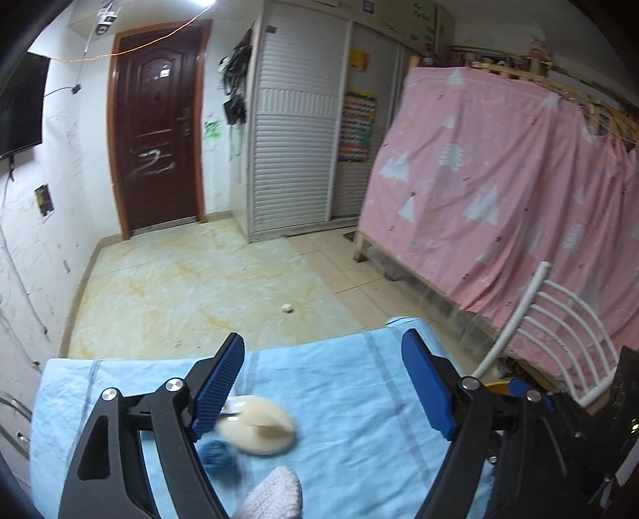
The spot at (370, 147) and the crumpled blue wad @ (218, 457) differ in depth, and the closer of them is the crumpled blue wad @ (218, 457).
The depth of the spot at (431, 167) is 4.0 ft.
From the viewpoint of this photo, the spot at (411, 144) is 4.3 ft away.
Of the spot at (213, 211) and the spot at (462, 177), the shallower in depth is the spot at (462, 177).
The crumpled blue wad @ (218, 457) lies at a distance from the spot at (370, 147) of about 8.0 ft.
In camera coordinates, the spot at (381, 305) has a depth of 5.0 ft.
